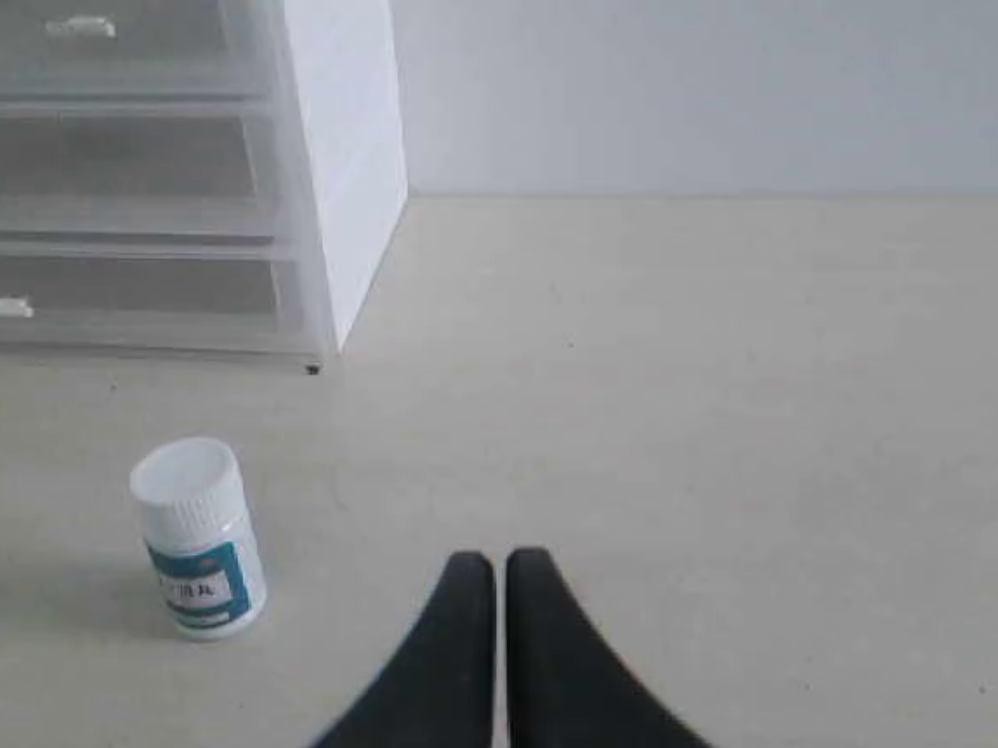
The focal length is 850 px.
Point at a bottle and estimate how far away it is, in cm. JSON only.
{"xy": [188, 486], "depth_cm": 30.1}
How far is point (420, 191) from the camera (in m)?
0.684
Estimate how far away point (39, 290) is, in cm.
48.5
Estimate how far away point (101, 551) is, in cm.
37.5
